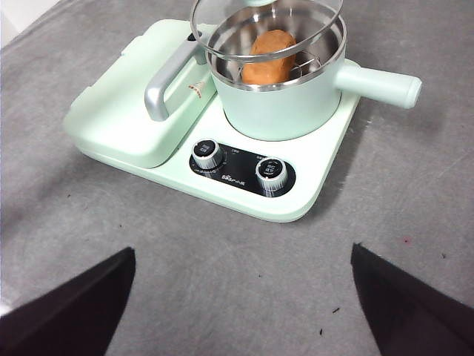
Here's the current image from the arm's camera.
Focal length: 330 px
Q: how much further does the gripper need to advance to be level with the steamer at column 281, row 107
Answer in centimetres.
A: 25.5 cm
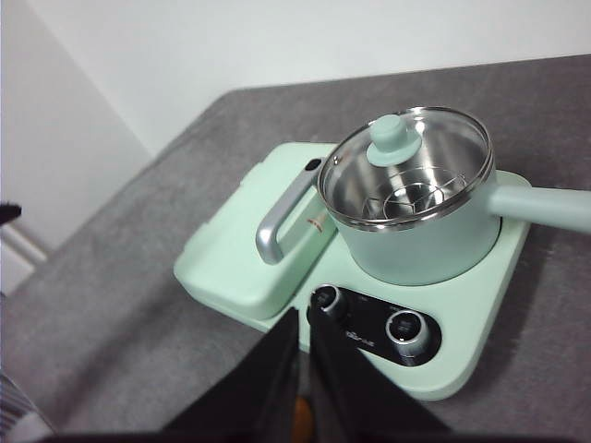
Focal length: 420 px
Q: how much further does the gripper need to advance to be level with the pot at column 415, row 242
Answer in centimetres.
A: 21.2 cm
